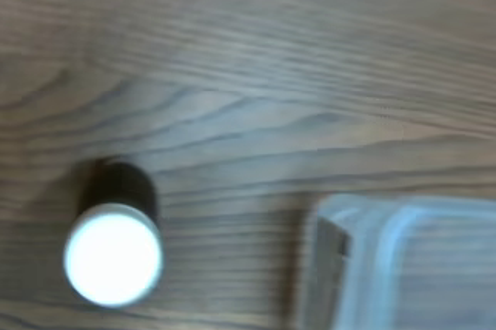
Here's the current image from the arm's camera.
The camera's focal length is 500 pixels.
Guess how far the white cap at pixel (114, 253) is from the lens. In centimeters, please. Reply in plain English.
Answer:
Measured from the camera, the white cap at pixel (114, 253) is 15.3 centimeters away.
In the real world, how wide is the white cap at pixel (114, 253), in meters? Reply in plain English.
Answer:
From the image, the width of the white cap at pixel (114, 253) is estimated at 0.029 meters.
